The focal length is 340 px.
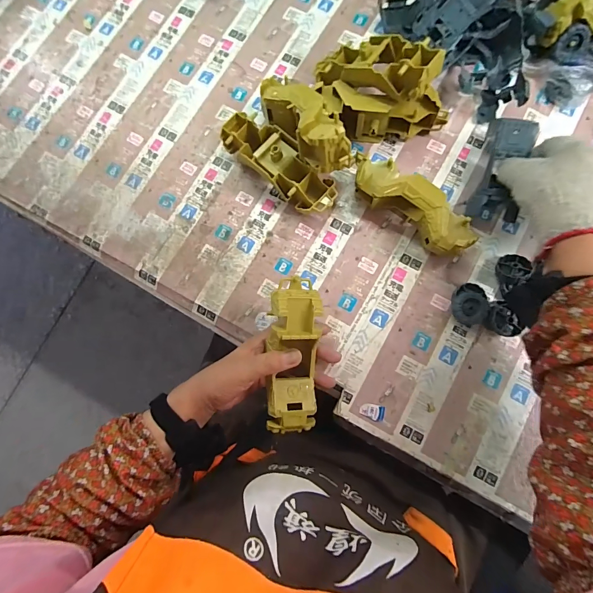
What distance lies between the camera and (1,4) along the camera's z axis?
0.565m

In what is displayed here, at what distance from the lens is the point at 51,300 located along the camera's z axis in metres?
1.257

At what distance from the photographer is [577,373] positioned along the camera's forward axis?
0.911 feet

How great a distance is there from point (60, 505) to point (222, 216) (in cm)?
36.4

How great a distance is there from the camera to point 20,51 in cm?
54.5

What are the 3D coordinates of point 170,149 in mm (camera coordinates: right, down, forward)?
(-183, -214, 496)

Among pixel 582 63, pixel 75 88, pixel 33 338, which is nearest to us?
pixel 582 63

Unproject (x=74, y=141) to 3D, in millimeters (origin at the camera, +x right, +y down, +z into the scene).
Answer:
(-331, -232, 509)

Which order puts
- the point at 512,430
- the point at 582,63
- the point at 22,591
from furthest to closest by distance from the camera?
the point at 582,63, the point at 512,430, the point at 22,591

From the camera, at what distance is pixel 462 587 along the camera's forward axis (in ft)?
1.412

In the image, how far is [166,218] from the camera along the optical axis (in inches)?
18.68

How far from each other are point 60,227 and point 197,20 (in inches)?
15.07

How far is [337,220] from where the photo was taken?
0.456m

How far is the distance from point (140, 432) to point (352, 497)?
9.44 inches

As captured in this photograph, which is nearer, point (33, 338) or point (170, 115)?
point (170, 115)

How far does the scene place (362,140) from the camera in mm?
466

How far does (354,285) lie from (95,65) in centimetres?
53.1

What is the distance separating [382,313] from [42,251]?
1.372 metres

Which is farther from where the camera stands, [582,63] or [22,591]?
[582,63]

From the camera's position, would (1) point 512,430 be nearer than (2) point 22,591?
No

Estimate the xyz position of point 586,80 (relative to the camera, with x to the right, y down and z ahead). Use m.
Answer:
(0.372, -0.277, 0.437)

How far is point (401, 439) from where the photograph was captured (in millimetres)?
412

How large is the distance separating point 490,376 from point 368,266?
0.202 m
